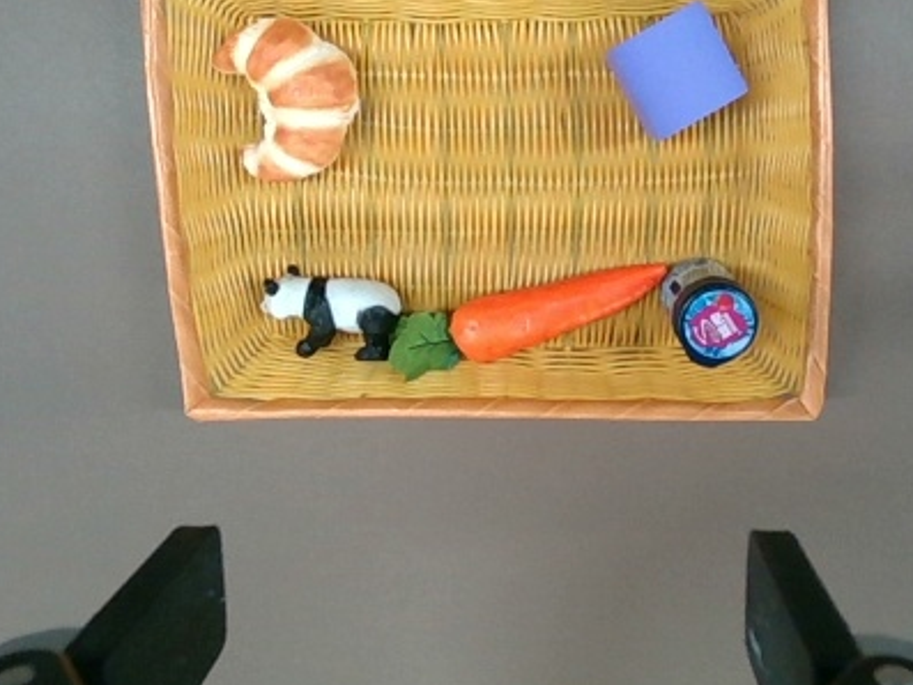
The fingertips would draw even with the small jar after a forward move of 0.34 m.
In the gripper frame, the vertical correction needed to align with the basket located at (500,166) is 0.08 m up.
In the photo, the small jar is found to the right of the gripper.
